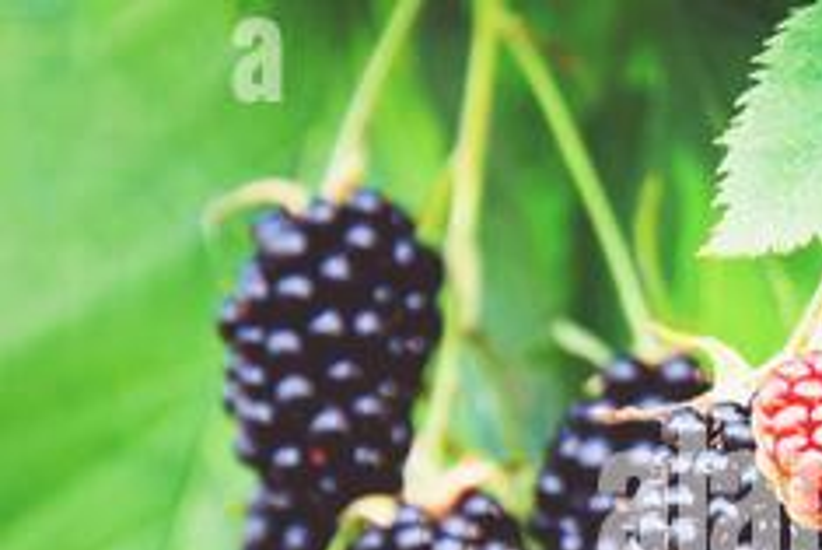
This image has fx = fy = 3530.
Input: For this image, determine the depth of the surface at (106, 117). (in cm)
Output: 34.7
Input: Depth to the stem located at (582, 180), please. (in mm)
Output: 328
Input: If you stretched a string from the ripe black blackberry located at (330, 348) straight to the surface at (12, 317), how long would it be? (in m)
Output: 0.061
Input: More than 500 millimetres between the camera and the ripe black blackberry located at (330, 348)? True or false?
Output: false
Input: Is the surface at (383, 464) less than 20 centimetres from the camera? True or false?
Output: false
